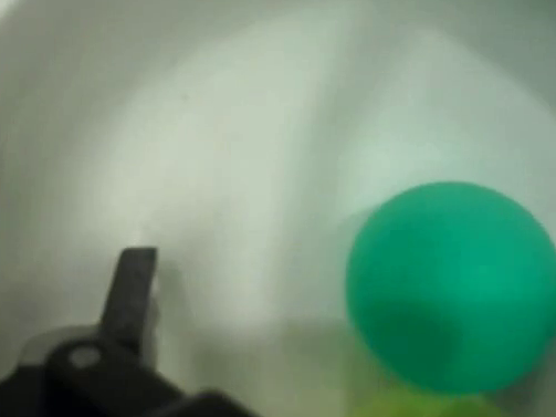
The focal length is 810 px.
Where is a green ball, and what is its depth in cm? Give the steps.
Location: (457, 263)
Opposite edges: (454, 183), (454, 393)
Size in pixels = 393 − 183 = 210 px
Real size ≈ 4.3 cm
Depth = focal length × real size / size in pixels = 810 × 4.3 / 210 = 16.6 cm
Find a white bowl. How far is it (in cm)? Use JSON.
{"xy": [363, 11], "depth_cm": 15.3}
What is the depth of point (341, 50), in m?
0.159
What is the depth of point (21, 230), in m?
0.147
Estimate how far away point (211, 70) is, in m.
0.157
